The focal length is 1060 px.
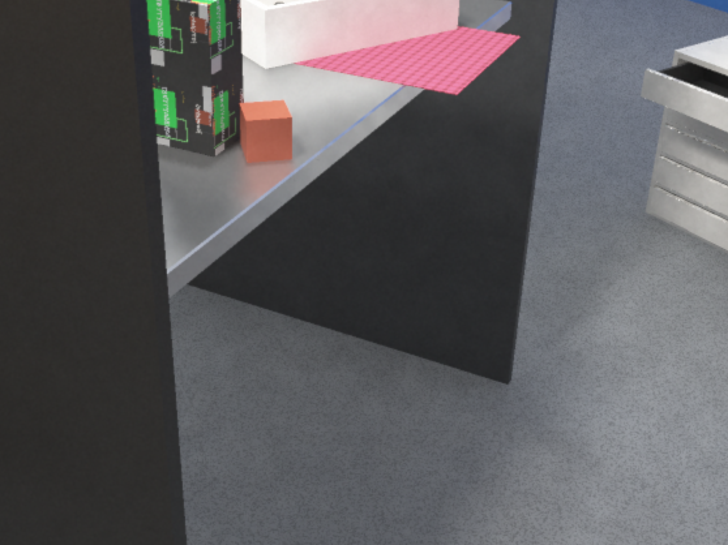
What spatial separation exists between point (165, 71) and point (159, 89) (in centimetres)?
2.3

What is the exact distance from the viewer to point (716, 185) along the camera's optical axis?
8.449 ft

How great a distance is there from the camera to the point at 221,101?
107.4 centimetres

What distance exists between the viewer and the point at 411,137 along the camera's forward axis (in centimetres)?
198.2

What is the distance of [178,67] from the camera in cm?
105.5

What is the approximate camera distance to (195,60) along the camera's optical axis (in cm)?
104.2

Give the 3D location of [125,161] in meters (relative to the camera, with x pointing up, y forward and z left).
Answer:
(0.086, 0.811, 0.184)

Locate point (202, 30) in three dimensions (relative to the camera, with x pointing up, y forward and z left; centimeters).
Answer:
(23.6, 102.2, 15.7)

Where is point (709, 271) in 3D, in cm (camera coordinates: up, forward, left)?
(0.3, 255.0, -81.2)

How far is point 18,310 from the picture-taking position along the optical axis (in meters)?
0.96

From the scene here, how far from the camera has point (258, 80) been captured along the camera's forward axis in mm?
1278

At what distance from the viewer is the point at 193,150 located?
1097 mm

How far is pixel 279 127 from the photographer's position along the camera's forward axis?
1.07 metres
